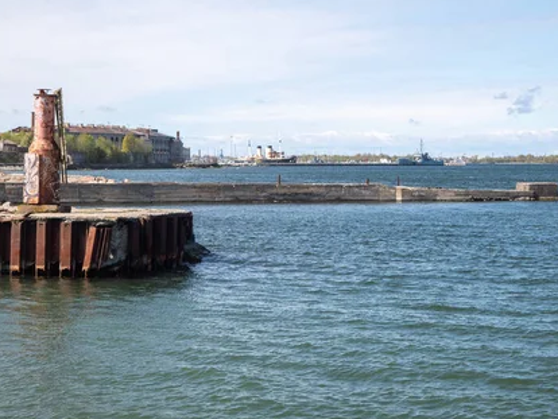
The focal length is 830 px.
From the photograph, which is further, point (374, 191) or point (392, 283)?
point (374, 191)

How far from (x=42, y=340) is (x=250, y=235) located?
2696 centimetres

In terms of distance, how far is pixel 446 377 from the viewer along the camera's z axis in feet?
49.1

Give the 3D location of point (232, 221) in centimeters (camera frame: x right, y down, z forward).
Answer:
(-302, 79, 5358)

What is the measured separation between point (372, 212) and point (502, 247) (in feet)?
83.9

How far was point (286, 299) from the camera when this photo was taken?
2348 centimetres

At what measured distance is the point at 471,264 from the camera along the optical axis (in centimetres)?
3191

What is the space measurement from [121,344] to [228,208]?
49.6 m

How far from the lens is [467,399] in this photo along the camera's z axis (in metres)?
13.7

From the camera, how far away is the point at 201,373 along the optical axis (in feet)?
49.5

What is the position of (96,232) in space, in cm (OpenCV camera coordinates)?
(-574, 72, 2592)

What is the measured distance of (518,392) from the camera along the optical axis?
14190 millimetres

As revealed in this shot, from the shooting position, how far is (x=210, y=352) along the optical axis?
54.8 ft

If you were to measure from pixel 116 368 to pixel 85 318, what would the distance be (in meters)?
5.08

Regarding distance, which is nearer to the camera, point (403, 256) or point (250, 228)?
point (403, 256)

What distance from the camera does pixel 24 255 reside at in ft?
86.3

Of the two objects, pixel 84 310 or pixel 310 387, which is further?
pixel 84 310

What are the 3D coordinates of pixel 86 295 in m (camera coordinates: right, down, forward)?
(-5.45, 2.45, 23.35)

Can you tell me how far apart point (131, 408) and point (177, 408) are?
28.4 inches

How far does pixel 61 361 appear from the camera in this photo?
52.0ft

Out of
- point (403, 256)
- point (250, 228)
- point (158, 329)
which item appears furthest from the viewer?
point (250, 228)

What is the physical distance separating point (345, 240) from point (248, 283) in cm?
1573

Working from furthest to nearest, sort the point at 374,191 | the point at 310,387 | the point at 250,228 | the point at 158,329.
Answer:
the point at 374,191, the point at 250,228, the point at 158,329, the point at 310,387
